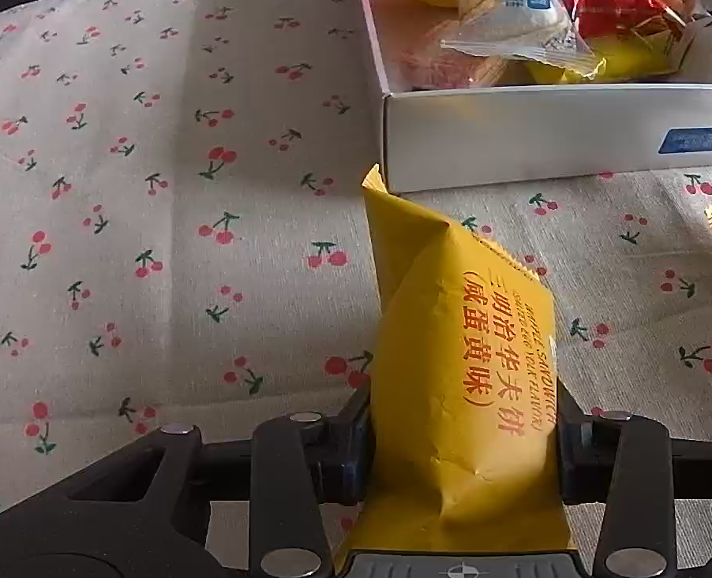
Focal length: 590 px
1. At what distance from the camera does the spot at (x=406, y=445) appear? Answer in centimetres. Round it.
Approximately 10 centimetres.
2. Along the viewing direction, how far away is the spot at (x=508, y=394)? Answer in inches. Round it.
Approximately 4 inches.
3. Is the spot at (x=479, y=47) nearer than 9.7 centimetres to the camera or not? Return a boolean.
False
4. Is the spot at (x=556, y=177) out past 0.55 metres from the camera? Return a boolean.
False
